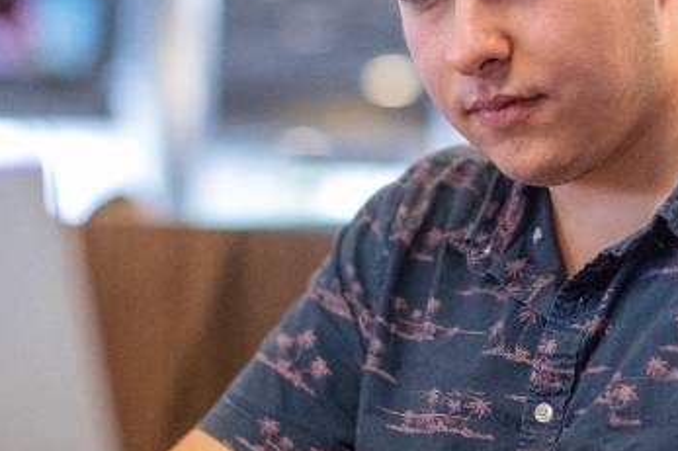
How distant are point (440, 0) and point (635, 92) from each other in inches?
6.4

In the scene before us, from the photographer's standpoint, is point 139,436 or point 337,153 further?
point 337,153

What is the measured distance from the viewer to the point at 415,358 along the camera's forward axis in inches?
56.6

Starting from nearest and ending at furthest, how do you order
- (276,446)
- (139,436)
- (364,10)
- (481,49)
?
(481,49), (276,446), (139,436), (364,10)

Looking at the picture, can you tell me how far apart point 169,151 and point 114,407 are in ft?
24.2

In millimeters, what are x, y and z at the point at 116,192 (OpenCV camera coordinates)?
(-311, -47, 2532)

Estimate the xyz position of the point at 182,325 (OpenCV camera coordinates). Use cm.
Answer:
(-17, 11, 201)

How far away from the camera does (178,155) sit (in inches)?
366

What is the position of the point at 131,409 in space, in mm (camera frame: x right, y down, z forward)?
(-228, 203, 1995)

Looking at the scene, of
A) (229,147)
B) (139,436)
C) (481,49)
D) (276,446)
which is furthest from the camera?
(229,147)

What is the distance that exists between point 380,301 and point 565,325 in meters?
0.21

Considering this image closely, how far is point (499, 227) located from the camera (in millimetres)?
1441

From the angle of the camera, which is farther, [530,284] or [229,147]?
[229,147]

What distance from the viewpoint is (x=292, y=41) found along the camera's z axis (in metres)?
15.8

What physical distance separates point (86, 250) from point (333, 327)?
537 mm

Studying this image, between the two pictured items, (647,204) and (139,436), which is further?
(139,436)

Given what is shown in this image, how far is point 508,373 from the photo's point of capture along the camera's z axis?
1353mm

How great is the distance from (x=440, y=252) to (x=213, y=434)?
0.25 m

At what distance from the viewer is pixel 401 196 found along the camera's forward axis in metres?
1.55

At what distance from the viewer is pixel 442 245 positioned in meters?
1.48

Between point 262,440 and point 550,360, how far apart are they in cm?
32

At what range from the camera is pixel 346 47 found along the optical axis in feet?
53.7

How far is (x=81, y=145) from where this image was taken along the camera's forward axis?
16.4 m
